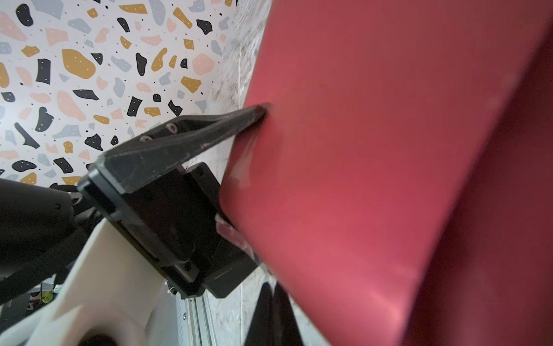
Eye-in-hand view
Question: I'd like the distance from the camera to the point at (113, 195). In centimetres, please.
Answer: 10.6 centimetres

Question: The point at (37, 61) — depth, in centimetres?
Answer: 47.0 centimetres

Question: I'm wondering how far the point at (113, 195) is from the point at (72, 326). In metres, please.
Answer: 0.054 metres

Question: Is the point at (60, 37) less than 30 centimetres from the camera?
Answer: no

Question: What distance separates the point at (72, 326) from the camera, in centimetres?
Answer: 7.0 centimetres

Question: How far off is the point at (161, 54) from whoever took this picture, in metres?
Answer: 0.562 metres

